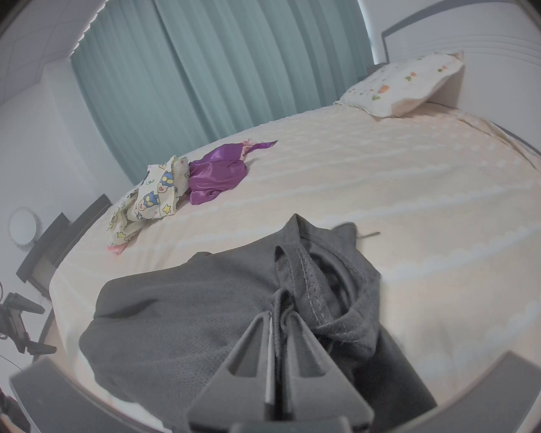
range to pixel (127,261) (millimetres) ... 271
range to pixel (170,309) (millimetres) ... 122
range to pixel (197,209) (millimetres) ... 322
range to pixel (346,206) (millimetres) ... 190
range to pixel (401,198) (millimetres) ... 168
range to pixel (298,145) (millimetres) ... 426
